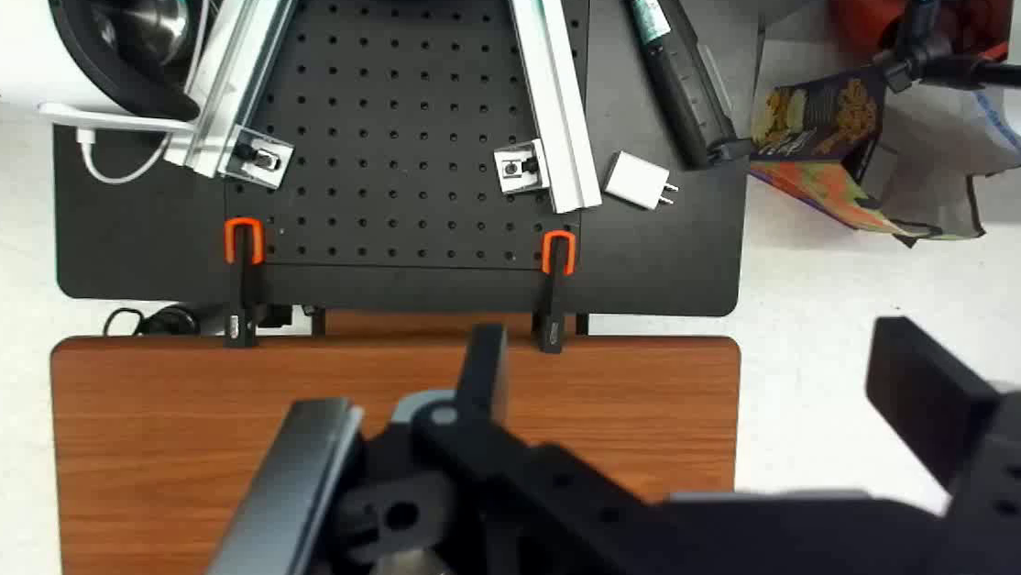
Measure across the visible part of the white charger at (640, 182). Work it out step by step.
Real size ≈ 5.2 cm
Endpoints: (610, 169), (664, 193)
Size in the image = sqrt((664 - 610)^2 + (193 - 169)^2) = 59 px
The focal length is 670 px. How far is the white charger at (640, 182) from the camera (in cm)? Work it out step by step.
Depth = focal length * real size / size in the image = 670 * 5.2 / 59 = 59.1 cm
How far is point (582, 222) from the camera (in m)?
0.607
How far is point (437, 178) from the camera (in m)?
0.585
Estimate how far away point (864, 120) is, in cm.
103.0
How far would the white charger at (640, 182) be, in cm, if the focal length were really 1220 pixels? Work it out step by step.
Depth = focal length * real size / size in the image = 1220 * 5.2 / 59 = 107.5 cm
